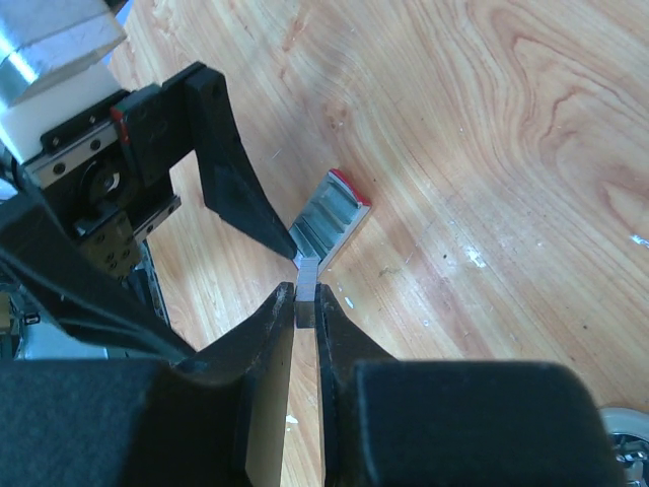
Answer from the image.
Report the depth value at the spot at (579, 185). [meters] 0.172 m
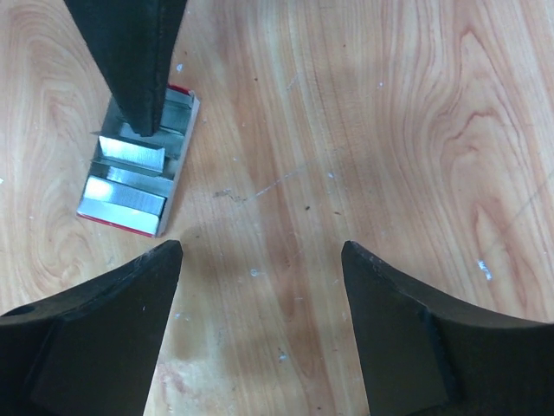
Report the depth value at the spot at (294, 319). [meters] 0.151 m
